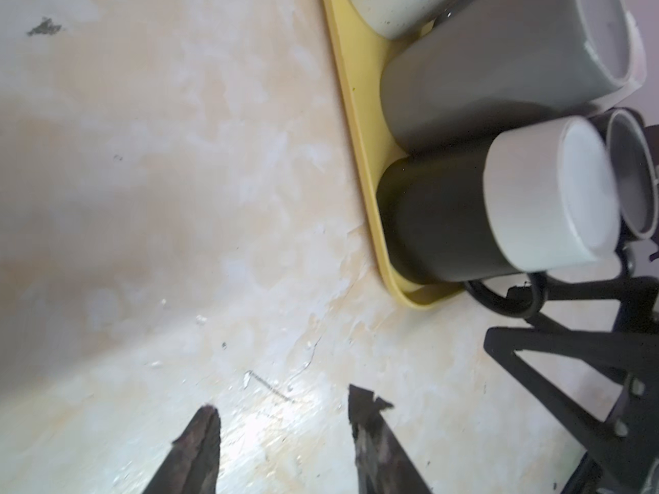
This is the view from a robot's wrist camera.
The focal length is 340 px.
measured fingertip distance to the mug seen at (531, 51): 7.9 inches
the yellow tray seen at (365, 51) left-right relation to gripper: right
the yellow tray forward separation from fingertips along the approach axis: 8.4 inches
